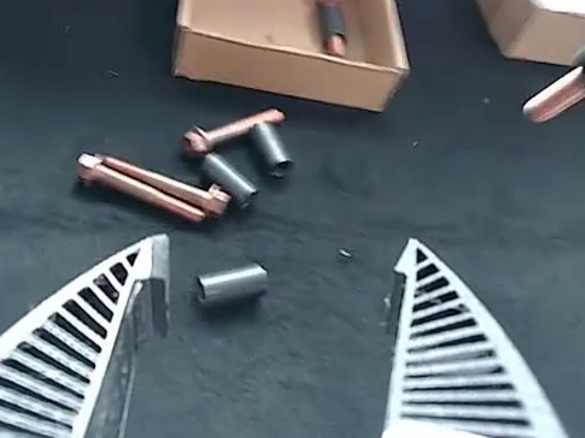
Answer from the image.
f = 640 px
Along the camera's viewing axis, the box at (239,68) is 43.7 centimeters out.
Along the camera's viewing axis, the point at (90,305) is 10.5 centimeters out.
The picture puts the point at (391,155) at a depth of 46.2 centimeters.
